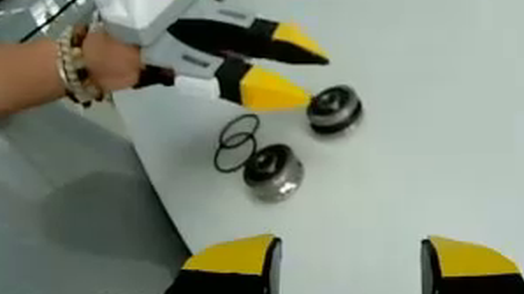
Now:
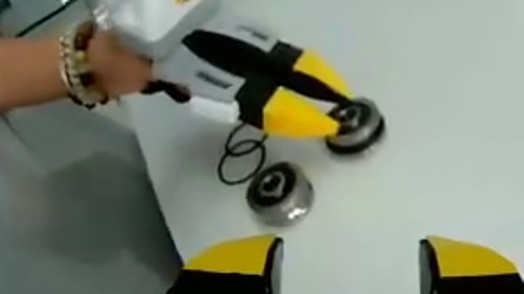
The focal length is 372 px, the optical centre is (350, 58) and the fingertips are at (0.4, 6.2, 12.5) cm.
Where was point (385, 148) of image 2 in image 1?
[364, 128]
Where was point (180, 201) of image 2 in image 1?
[178, 195]
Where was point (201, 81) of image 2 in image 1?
[185, 63]
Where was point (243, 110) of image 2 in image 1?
[222, 86]
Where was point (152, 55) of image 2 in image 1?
[140, 42]
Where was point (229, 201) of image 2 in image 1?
[225, 189]
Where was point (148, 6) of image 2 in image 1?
out of view
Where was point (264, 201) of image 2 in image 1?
[258, 177]
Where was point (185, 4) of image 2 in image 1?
out of view
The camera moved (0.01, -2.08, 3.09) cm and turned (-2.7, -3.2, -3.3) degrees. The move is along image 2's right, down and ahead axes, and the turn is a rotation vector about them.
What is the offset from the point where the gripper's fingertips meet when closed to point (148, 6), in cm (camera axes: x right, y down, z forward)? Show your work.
Match in image 1: out of view, so can't triangulate
Estimated depth ≈ 20.3 cm
Right of the camera ≈ -12.4 cm
Down from the camera ≈ -3.2 cm
Offset = (right, down, depth) − fingertips = (-12.4, -3.2, 20.3) − (0.4, 6.2, 12.5) = (-12.8, -9.4, 7.8) cm
Between the fingers? no
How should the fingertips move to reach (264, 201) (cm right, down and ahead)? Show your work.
Match in image 1: (258, 177)
Lens distortion: significant, but it mostly cancels in the depth
Without the rotation = (258, 177) rotated by (2.7, 3.2, 3.3) degrees = (275, 152)
Parallax in y = 152 − 201 = -49 px
Pixels from centre = 152 − 58 = 94 px
Depth = (focal length × move down − pixels from centre × move ahead) / parallax = (372 × (-2.08) − 94 × 3.09) / (-49) = (-773.76 − 290.46) / (-49) = -1064.22 / (-49) = 21.7 cm
Right of the camera ≈ -5.4 cm
Down from the camera ≈ 9.0 cm
Offset = (right, down, depth) − fingertips = (-5.4, 9.0, 21.7) − (0.4, 6.2, 12.5) = (-5.8, 2.8, 9.2) cm
Between the fingers? no
